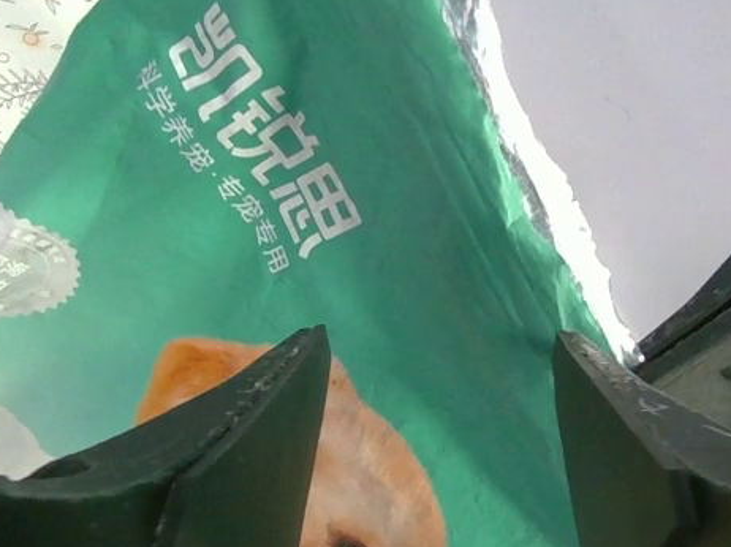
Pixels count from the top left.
Input: Distance of the bag @ <274, 171> from the gripper fingertips, in cm? Just the number.
Output: 5.8
